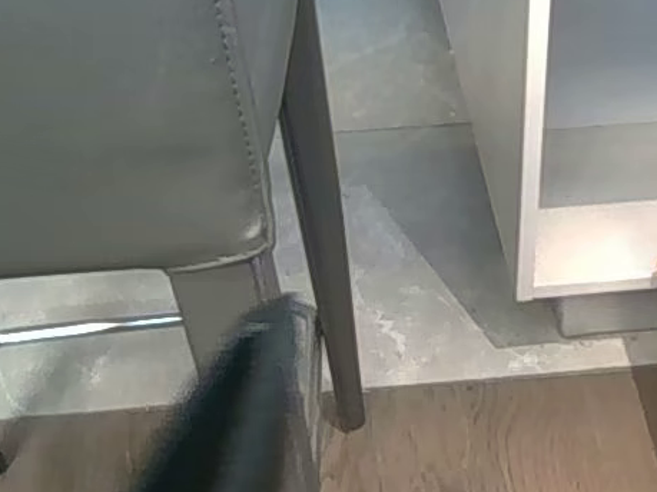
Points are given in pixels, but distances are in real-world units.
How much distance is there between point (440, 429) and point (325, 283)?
22.5 centimetres

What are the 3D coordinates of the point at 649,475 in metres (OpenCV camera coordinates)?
(0.321, 0.229, 0.874)

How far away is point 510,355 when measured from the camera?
1.034m

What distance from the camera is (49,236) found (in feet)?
1.166

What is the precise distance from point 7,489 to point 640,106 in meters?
0.887

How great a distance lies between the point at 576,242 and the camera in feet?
3.300

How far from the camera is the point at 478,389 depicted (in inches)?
39.27

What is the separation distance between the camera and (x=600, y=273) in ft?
3.162

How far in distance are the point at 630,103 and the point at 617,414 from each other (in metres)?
0.452

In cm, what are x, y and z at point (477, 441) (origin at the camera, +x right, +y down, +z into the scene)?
(15.7, 20.5, 94.0)

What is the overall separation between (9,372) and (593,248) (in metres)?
0.686

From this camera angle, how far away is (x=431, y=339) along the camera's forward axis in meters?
1.071

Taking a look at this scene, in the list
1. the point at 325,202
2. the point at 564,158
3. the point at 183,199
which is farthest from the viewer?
the point at 564,158

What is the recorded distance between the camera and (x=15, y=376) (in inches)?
43.35

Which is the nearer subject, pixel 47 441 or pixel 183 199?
pixel 183 199

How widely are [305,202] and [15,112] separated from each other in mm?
494

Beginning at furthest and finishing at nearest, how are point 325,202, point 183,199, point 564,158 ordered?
point 564,158 → point 325,202 → point 183,199

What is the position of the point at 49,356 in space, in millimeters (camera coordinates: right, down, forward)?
(-326, 135, 1122)

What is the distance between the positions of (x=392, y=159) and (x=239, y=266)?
1.046 m

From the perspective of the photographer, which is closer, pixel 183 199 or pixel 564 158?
pixel 183 199

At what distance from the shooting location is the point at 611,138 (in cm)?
119.5

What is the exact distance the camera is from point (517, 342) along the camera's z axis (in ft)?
3.443

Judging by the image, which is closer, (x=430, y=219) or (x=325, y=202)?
(x=325, y=202)
